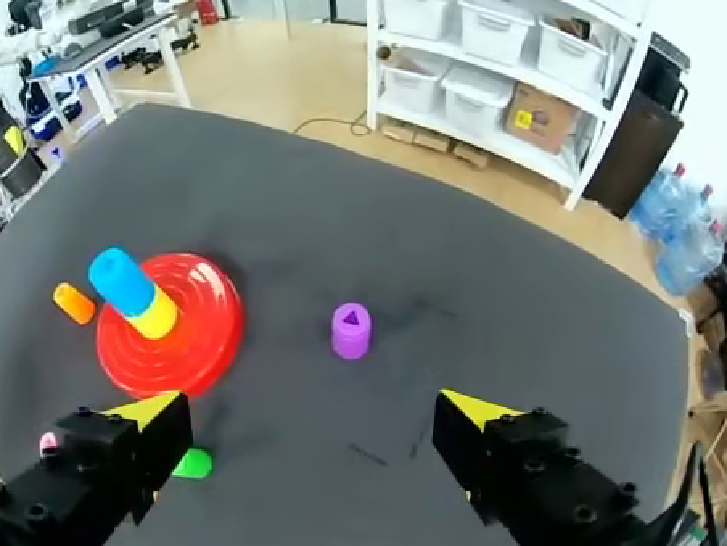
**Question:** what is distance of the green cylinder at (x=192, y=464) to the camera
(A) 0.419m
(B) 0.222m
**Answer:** (B) 0.222m

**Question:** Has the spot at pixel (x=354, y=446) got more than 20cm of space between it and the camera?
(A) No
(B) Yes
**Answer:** (B) Yes

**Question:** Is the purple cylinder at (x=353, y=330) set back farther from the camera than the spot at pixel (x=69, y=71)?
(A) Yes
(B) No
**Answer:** (B) No

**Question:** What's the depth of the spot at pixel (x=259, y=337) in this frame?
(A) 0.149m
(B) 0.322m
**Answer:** (B) 0.322m

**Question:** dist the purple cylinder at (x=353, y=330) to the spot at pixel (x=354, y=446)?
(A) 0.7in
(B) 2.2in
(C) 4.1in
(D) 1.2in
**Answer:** (C) 4.1in

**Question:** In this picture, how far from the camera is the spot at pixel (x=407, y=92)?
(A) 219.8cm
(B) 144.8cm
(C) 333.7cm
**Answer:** (B) 144.8cm

